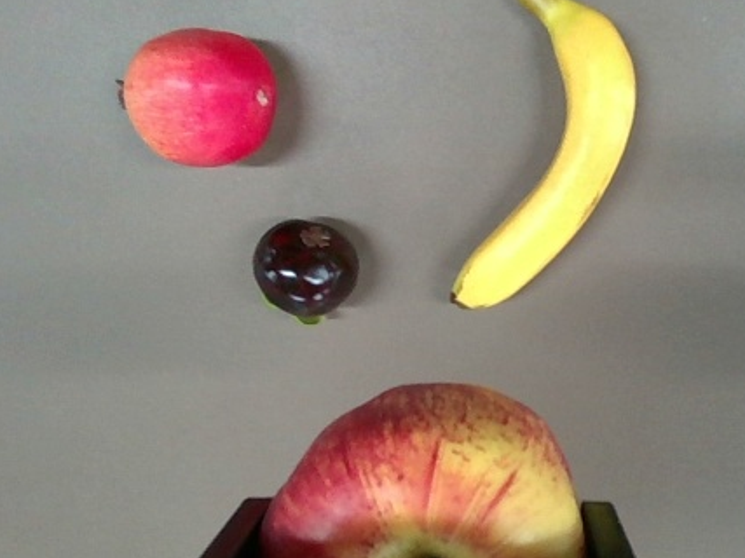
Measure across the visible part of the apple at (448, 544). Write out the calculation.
True span ≈ 6.4 cm
Endpoints: (262, 544), (583, 544)
Apparent span = 583 - 262 = 321 px
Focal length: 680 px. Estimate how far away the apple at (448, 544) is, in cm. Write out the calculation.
Distance = focal length × true span / apparent span = 680 × 6.4 / 321 = 13.6 cm
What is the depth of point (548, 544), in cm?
13.0
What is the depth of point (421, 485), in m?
0.127
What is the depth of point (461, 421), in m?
0.136
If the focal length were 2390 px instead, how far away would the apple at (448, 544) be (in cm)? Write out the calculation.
Distance = focal length × true span / apparent span = 2390 × 6.4 / 321 = 47.7 cm
